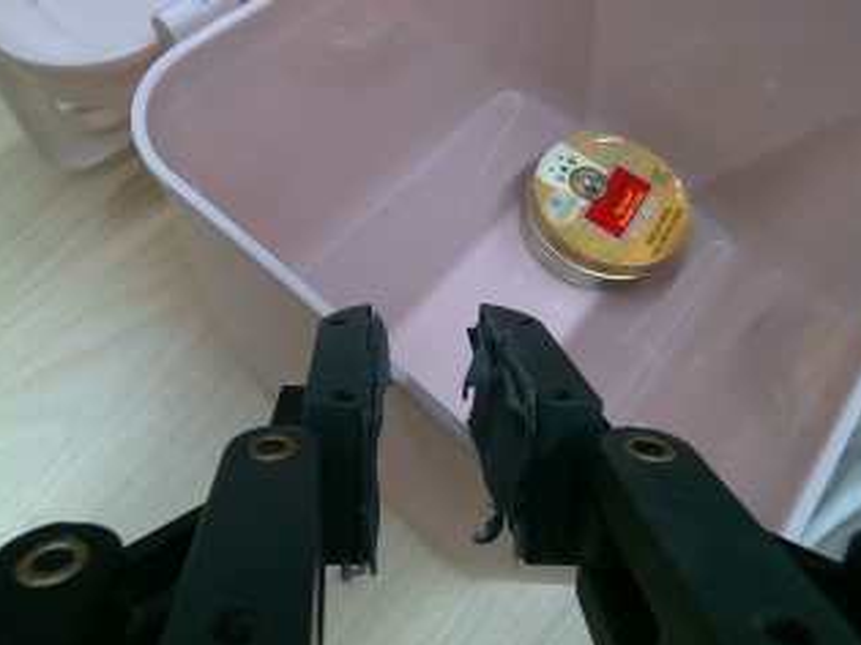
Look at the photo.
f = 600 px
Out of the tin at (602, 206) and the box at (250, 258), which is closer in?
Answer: The box
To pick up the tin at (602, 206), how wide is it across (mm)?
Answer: 71 mm
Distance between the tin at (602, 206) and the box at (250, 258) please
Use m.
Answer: 0.199 m
